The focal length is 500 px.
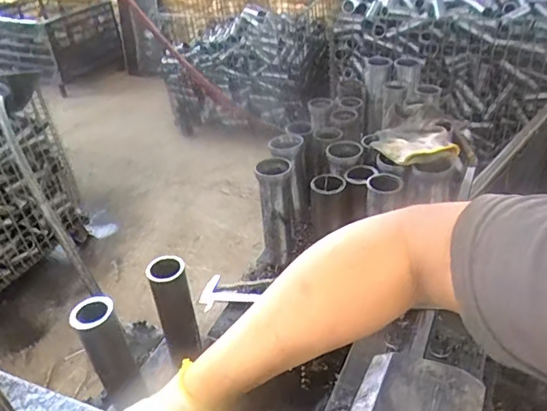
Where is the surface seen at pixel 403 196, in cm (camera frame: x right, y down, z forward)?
(17.9, -1.3, 69.0)

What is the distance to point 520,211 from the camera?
0.32 metres

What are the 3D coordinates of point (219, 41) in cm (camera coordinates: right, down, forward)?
(-28.0, -84.6, 257.8)

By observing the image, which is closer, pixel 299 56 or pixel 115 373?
pixel 115 373

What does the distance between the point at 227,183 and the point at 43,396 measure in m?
2.04

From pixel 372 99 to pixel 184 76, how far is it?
1765 millimetres

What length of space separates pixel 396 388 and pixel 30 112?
6.146ft

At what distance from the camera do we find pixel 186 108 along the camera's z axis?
9.145 ft

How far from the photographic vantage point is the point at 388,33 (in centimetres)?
210.1

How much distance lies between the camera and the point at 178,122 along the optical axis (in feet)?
9.30

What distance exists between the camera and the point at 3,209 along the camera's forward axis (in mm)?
1918

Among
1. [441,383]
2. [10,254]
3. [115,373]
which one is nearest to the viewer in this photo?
[441,383]

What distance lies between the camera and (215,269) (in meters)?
2.07

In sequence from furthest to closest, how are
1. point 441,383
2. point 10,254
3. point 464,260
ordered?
point 10,254, point 441,383, point 464,260

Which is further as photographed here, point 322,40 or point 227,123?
point 227,123

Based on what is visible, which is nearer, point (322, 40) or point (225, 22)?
point (322, 40)

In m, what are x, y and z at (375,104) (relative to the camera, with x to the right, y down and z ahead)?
(0.218, -0.215, 1.063)

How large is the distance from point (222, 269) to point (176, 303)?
1470 mm

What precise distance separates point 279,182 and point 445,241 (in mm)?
423

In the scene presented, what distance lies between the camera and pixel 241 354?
0.38 meters

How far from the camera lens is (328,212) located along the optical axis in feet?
2.69

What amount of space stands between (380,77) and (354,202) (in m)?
0.43

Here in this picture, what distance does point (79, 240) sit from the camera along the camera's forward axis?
2.29 m
